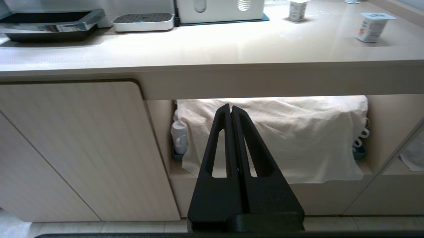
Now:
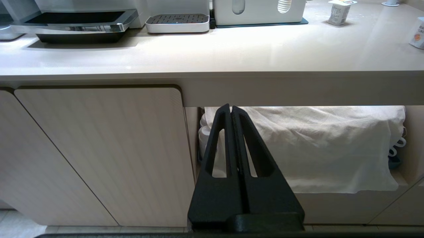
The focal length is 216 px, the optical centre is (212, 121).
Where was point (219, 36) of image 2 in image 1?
[183, 34]
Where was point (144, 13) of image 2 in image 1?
[112, 13]
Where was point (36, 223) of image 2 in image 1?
[21, 220]
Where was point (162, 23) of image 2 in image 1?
[128, 22]
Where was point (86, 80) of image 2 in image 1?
[50, 76]
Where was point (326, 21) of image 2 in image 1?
[286, 18]
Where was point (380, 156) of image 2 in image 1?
[344, 147]
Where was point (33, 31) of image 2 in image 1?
[2, 30]
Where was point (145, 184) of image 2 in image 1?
[120, 177]
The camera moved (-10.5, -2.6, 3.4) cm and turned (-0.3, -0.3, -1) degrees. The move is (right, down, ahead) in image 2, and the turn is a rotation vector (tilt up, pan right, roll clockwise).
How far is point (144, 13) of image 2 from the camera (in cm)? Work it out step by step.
Same point in image 1: (112, 13)
Lens distortion: small
With the camera's turn undone = (112, 13) rotated by (0.3, 0.3, 1) degrees = (115, 10)
Shift in x = 115 − 144 = -29 px
Pixels from centre = 115 − 212 = -97 px
Depth = (focal length × move right − pixels from centre × move ahead) / shift = (216 × (-10.5) − (-97) × 3.4) / (-29) = (-2268 − (-329.8)) / (-29) = -1938.2 / (-29) = 66.8 cm
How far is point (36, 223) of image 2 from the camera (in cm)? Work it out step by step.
Same point in image 1: (21, 220)
Lens distortion: small
With the camera's turn undone = (21, 220) rotated by (0.3, 0.3, 1) degrees = (22, 215)
Shift in x = 22 − 36 = -14 px
Pixels from centre = 22 − 212 = -190 px
Depth = (focal length × move right − pixels from centre × move ahead) / shift = (216 × (-10.5) − (-190) × 3.4) / (-14) = (-2268 − (-646)) / (-14) = -1622 / (-14) = 115.9 cm
